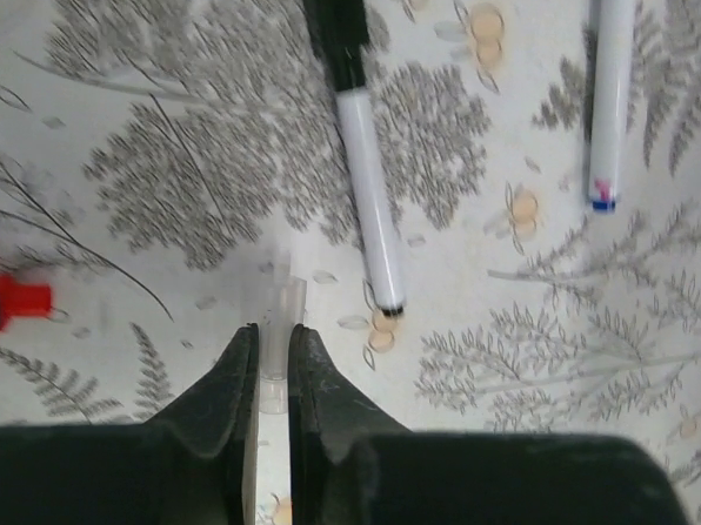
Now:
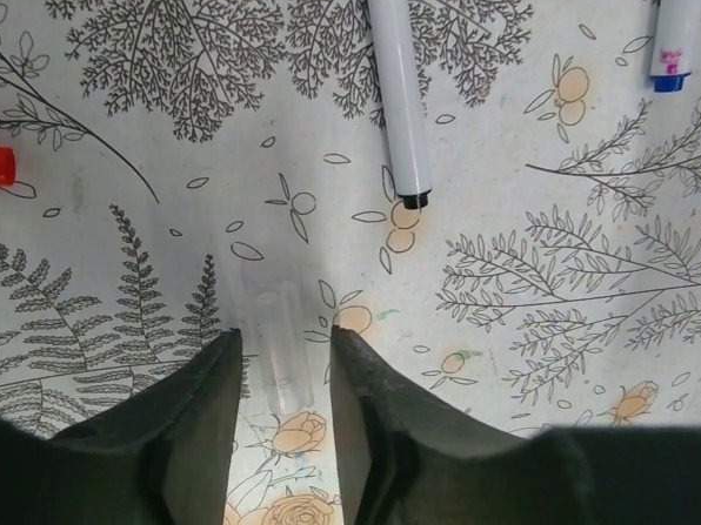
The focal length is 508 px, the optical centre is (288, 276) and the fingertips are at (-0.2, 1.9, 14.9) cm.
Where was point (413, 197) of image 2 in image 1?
[390, 308]
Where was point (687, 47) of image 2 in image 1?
[617, 174]
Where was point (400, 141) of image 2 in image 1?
[377, 259]
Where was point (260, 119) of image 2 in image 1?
[259, 250]
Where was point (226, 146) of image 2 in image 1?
[230, 272]
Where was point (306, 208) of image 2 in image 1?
[299, 319]
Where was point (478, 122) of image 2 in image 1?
[444, 242]
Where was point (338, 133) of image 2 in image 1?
[325, 258]
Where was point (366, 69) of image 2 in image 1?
[347, 206]
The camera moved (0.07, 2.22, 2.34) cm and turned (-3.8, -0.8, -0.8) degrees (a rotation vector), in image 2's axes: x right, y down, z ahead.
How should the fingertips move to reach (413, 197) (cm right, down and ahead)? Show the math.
Match in image 1: (390, 308)
Lens distortion: small
Without the rotation = (390, 308) rotated by (3.8, 0.8, 0.8) degrees = (397, 276)
Disparity in y = 276 − 197 = 79 px
Pixels from centre = 276 − 276 = 0 px
Depth = (focal length × move down − pixels from centre × move ahead) / disparity = (508 × 2.22 − 0 × 2.34) / 79 = (1127.76 − 0) / 79 = 1127.76 / 79 = 14.3 cm
Right of the camera = (x − centre x) × depth / focal length = (413 − 288) × 14.3 / 508 = 3.5 cm
Down from the camera = (y − centre y) × depth / focal length = (197 − 276) × 14.3 / 508 = -2.2 cm
From the fingertips = (right, down, depth) − fingertips = (3.5, -2.2, 14.3) − (-0.2, 1.9, 14.9) = (3.7, -4.1, -0.6) cm
Between the fingers? no
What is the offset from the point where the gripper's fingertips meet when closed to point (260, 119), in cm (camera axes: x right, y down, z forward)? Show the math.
Match in image 1: (259, 250)
Lens distortion: small
Without the rotation = (259, 250) rotated by (3.8, 0.8, 0.8) degrees = (267, 216)
Disparity in y = 216 − 119 = 97 px
Pixels from centre = 216 − 276 = -60 px
Depth = (focal length × move down − pixels from centre × move ahead) / disparity = (508 × 2.22 − (-60) × 2.34) / 97 = (1127.76 − (-140.4)) / 97 = 1268.16 / 97 = 13.1 cm
Right of the camera = (x − centre x) × depth / focal length = (260 − 288) × 13.1 / 508 = -0.7 cm
Down from the camera = (y − centre y) × depth / focal length = (119 − 276) × 13.1 / 508 = -4.0 cm
From the fingertips = (right, down, depth) − fingertips = (-0.7, -4.0, 13.1) − (-0.2, 1.9, 14.9) = (-0.5, -5.9, -1.8) cm
Between the fingers? no
